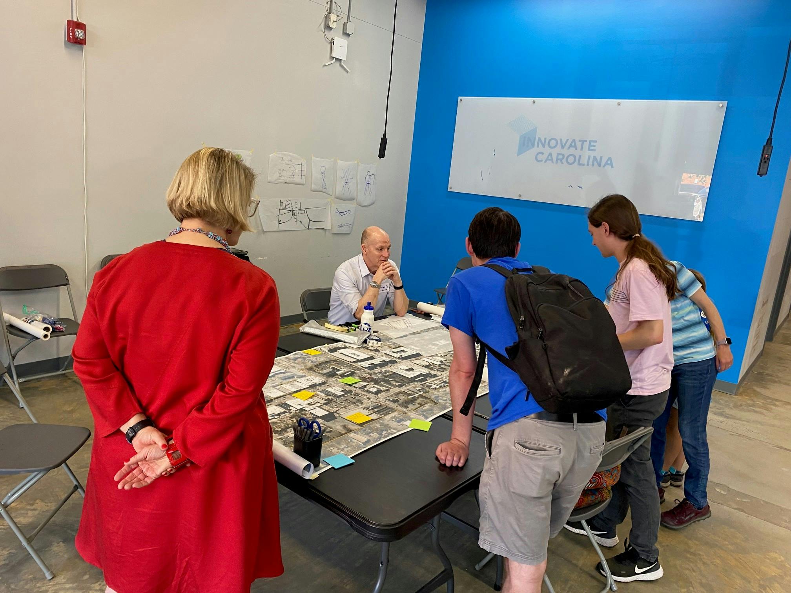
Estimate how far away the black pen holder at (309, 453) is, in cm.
168.3
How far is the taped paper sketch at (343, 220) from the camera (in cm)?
594.1
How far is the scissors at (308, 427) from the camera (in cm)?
172.2
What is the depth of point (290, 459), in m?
1.643
